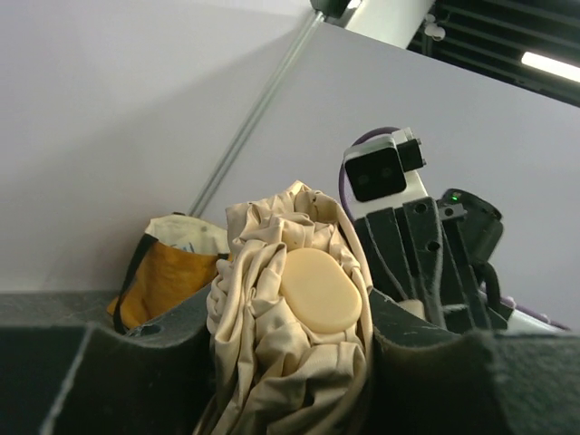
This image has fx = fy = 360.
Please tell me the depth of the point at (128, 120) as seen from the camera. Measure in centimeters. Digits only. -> 70.5
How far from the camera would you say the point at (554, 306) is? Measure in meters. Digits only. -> 0.721
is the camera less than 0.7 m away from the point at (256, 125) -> No
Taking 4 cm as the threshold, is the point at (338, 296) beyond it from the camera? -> Yes
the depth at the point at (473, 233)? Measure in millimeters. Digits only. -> 310
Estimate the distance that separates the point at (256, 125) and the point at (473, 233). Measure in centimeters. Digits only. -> 81.1
